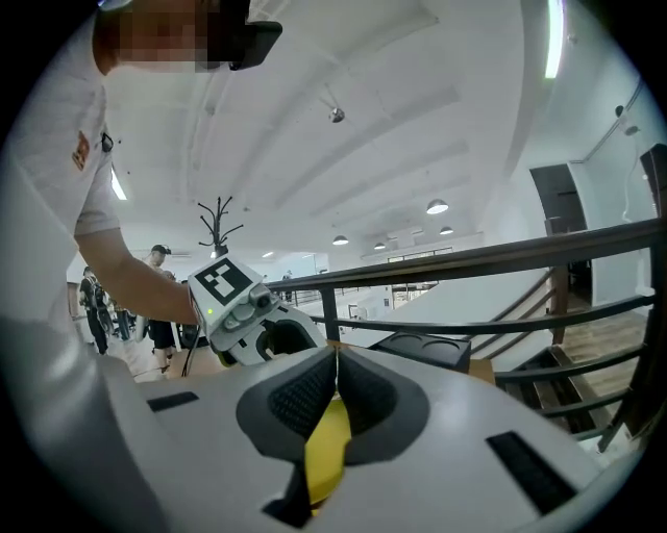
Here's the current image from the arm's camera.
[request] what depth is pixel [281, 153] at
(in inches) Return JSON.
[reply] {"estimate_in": 132.8}
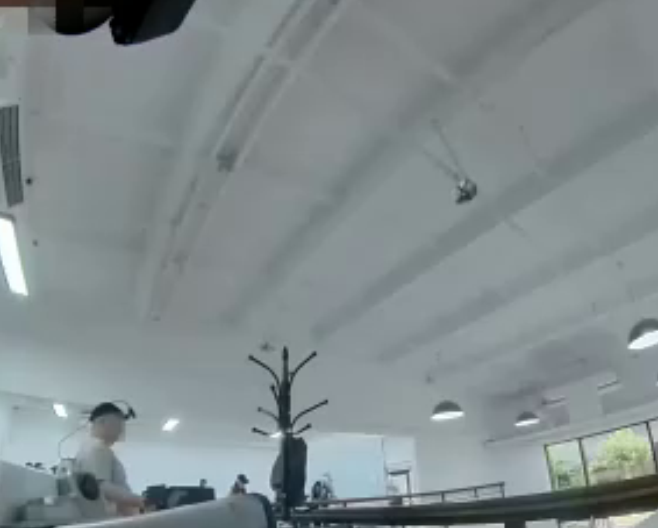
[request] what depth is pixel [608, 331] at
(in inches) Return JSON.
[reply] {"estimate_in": 244.5}
